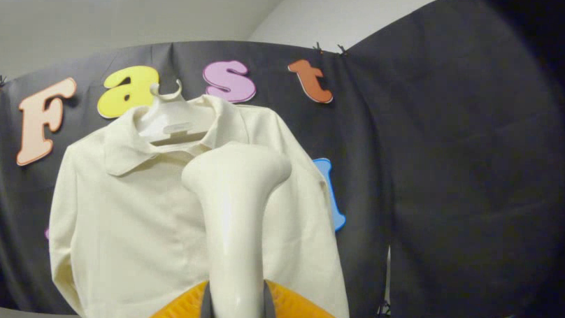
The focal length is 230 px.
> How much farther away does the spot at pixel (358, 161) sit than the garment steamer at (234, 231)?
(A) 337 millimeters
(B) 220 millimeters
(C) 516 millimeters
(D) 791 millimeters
D
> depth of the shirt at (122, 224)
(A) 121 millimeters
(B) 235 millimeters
B
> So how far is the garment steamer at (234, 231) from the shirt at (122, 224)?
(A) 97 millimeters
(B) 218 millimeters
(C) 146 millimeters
B
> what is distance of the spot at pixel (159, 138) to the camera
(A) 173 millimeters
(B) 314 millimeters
B
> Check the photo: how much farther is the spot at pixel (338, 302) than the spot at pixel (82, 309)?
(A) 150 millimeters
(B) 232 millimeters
A
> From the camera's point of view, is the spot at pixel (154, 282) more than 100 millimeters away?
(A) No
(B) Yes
B
